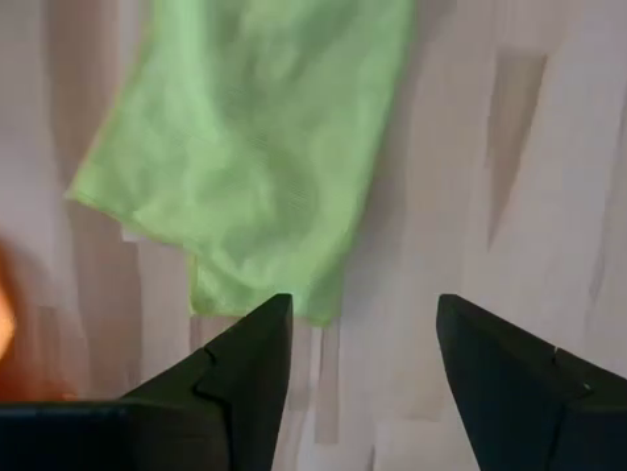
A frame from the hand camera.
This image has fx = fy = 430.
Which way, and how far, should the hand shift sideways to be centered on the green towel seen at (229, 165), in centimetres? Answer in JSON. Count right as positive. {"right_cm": -7.6}
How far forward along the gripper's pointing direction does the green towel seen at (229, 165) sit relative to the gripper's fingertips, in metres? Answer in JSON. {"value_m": 0.171}
